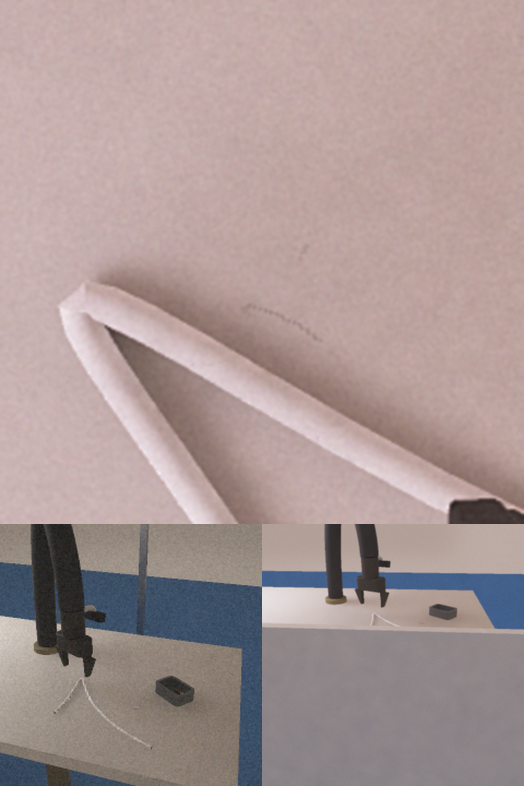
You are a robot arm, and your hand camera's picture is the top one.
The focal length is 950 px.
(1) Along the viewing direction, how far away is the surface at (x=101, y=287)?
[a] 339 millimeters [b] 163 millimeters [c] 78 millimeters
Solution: [b] 163 millimeters
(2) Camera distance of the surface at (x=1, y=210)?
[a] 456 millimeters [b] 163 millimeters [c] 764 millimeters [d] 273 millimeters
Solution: [b] 163 millimeters
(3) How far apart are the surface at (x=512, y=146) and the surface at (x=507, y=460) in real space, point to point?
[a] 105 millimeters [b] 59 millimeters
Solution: [b] 59 millimeters
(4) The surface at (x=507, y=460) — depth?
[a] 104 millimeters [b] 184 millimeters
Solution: [b] 184 millimeters
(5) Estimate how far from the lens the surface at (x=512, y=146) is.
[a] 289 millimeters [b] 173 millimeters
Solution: [b] 173 millimeters
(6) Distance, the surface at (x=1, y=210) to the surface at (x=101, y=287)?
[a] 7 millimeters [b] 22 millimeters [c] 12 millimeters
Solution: [b] 22 millimeters
